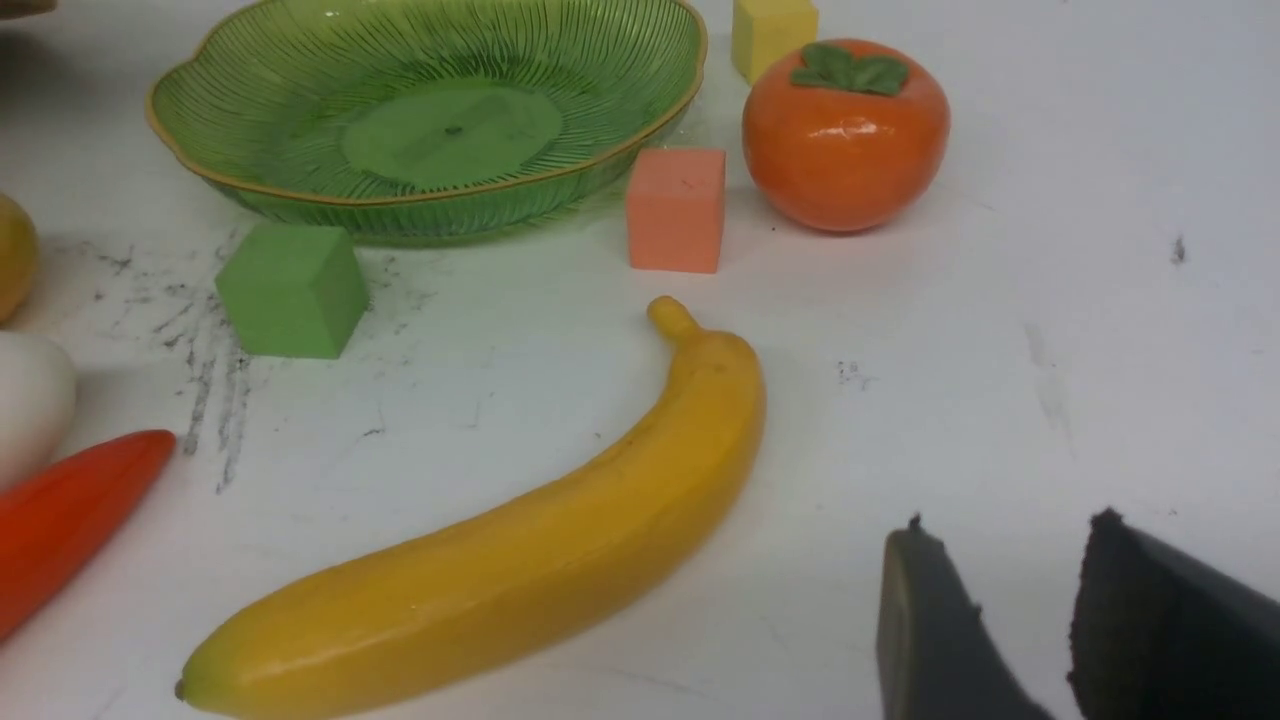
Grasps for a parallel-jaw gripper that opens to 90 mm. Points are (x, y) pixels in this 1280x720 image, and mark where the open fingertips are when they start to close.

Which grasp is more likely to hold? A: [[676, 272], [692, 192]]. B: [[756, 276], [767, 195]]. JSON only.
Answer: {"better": "A", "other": "slips"}

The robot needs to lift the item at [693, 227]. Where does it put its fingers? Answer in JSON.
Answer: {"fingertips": [[608, 243], [747, 242]]}

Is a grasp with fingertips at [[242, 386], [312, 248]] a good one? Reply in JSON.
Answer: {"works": false, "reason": "blocked"}

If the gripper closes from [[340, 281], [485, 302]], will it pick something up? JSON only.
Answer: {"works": false, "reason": "finger_hits_object"}

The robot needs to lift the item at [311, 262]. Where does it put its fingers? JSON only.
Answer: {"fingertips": [[221, 318], [378, 317]]}

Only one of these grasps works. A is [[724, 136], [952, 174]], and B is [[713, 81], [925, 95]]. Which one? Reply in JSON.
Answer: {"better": "A", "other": "slips"}

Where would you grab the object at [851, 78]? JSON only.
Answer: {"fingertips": [[729, 153], [957, 138]]}

